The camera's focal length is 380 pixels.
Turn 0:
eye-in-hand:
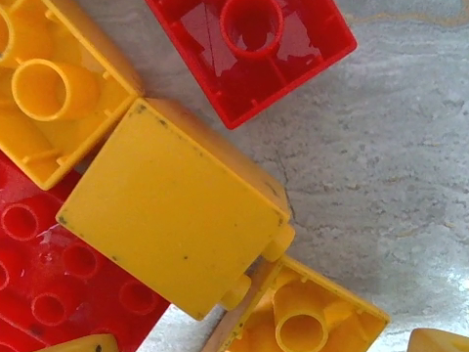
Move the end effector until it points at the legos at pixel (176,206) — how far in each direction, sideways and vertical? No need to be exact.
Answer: 2 cm left, then 4 cm up
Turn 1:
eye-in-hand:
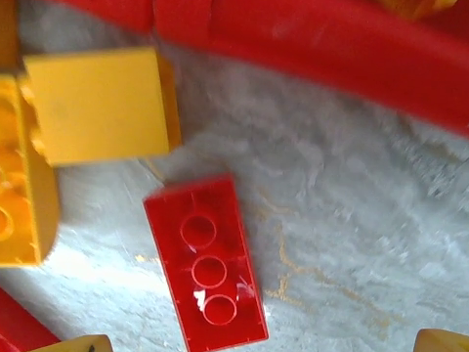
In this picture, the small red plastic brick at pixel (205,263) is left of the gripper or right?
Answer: left
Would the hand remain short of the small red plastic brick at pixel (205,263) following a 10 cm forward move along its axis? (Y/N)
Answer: N
